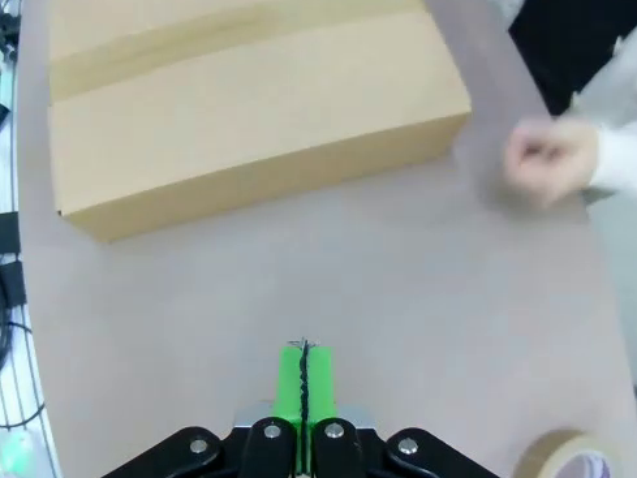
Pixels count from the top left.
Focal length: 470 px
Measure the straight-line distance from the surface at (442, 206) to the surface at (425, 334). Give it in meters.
0.125
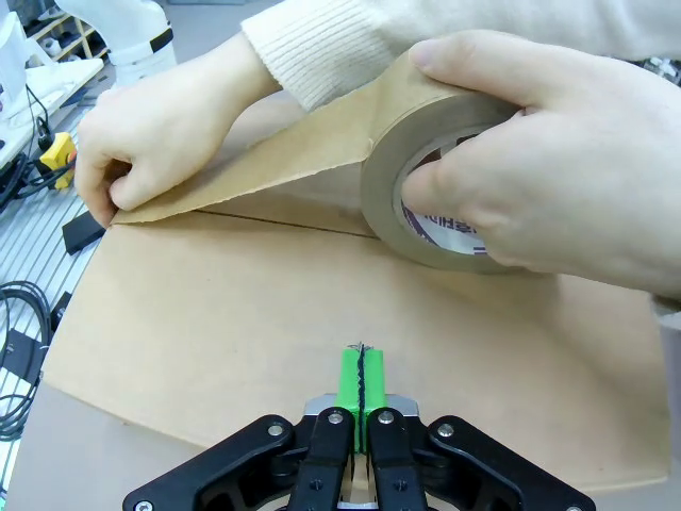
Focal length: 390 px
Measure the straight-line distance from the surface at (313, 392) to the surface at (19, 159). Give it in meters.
0.791
